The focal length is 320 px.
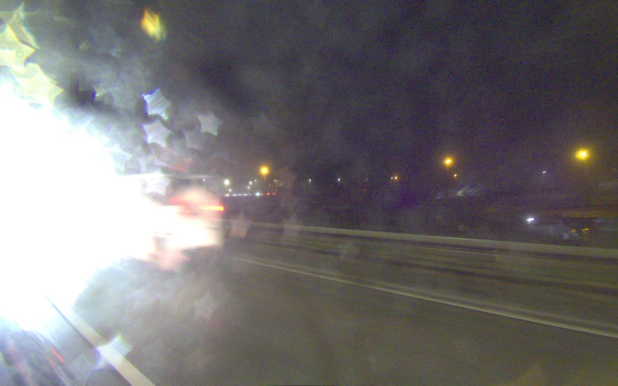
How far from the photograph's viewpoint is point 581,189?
8846 mm

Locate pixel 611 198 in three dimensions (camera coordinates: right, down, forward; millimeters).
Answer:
(7544, 160, 7888)

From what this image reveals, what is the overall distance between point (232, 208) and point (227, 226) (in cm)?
38

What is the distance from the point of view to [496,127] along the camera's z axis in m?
12.2

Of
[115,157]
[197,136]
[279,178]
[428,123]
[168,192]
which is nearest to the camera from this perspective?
[197,136]

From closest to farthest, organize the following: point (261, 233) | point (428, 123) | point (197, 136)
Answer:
point (197, 136), point (261, 233), point (428, 123)

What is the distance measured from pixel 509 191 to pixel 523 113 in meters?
2.84

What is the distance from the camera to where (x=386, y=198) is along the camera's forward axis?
1170 cm

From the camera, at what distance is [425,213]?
10.4 meters

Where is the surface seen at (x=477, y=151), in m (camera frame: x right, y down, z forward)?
(6.61, -1.51, 12.27)

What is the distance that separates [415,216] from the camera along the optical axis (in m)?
10.7

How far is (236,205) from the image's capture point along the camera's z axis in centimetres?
660

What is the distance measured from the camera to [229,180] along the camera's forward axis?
6476 millimetres

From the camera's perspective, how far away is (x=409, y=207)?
36.3ft

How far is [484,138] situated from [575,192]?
3.67m

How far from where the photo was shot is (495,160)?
11.8 metres

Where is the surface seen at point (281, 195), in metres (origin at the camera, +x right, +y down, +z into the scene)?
(-1.16, 0.18, 16.71)

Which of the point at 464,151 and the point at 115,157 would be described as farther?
the point at 464,151

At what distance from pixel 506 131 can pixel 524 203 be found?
2.61 meters

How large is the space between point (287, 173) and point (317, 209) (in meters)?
4.70

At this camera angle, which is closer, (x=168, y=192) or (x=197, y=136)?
(x=197, y=136)

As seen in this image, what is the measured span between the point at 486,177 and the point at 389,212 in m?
3.48
